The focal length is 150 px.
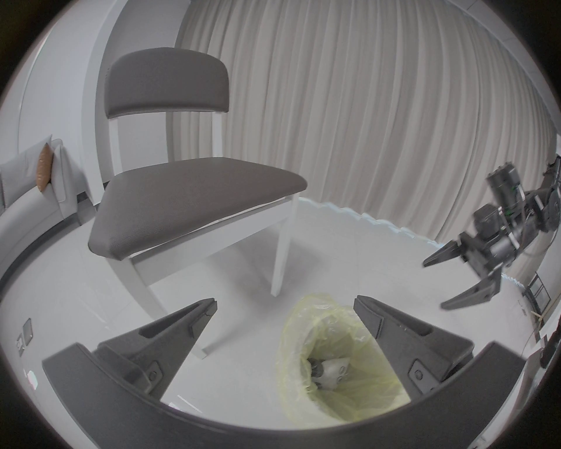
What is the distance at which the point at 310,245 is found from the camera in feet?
2.792

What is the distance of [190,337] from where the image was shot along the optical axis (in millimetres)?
61

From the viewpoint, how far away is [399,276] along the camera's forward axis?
700 millimetres

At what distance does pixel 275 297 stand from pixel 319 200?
3.422 feet

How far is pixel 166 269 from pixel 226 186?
0.478 feet

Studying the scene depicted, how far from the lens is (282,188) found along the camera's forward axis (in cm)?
25.8

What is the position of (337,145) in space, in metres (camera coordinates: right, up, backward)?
(0.462, 0.668, -1.134)

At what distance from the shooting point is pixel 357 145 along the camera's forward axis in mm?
1056

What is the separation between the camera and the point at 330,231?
39.90 inches

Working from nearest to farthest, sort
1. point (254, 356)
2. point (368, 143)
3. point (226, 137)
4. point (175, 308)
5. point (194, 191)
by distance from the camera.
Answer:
point (194, 191) → point (254, 356) → point (175, 308) → point (368, 143) → point (226, 137)

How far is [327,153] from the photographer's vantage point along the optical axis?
1180 mm

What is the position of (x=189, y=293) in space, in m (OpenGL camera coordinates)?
(-0.350, -0.258, -0.489)

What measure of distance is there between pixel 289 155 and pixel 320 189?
0.428 meters

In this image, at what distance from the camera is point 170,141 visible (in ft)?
5.649

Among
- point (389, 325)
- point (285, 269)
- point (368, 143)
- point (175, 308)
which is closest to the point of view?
point (389, 325)

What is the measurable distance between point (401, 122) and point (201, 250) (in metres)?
1.511

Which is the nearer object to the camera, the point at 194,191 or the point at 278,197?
the point at 194,191

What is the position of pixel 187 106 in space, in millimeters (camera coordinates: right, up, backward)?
(-270, 339, -318)

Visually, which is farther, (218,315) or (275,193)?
(218,315)

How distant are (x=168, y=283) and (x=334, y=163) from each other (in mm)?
1387

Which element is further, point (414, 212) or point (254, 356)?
point (414, 212)

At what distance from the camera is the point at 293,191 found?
28.4 centimetres

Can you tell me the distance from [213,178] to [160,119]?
2.446 meters
